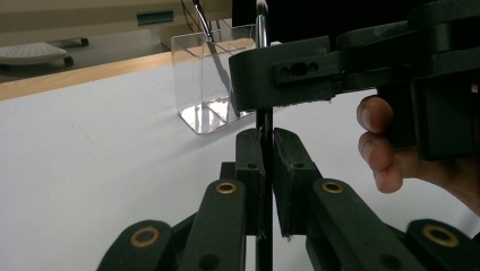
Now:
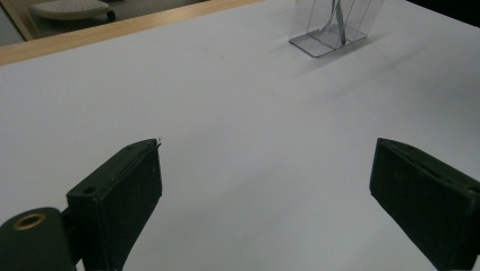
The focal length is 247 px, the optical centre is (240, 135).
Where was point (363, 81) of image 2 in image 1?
hidden
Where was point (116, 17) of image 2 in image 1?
[73, 63]
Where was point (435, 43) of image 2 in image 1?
[342, 113]
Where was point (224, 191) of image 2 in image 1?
out of view
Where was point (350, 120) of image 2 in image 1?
hidden
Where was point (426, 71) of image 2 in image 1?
[324, 149]
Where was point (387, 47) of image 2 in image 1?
[289, 119]
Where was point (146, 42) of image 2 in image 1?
out of view
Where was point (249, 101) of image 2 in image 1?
[87, 200]
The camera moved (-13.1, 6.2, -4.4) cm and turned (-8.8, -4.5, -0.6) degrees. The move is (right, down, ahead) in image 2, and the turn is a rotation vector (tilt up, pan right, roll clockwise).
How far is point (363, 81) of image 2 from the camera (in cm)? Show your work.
In image 1: hidden, so can't triangulate
Depth by eye ≈ 31.4 cm
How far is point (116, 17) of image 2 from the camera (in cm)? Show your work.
In image 1: (73, 63)
Lens distortion: small
Corrected for the turn = (73, 63) rotated by (8.8, 4.5, 0.6) degrees = (92, 23)
Parallax in x = 92 - 116 = -24 px
Pixels from centre = 92 - 240 = -148 px
Depth = (focal length * move right - pixels from centre * move ahead) / parallax = (247 * (-13.1) - (-148) * (-4.4)) / (-24) = (-3235.7 - 651.2) / (-24) = -3886.9 / (-24) = 162.0 cm
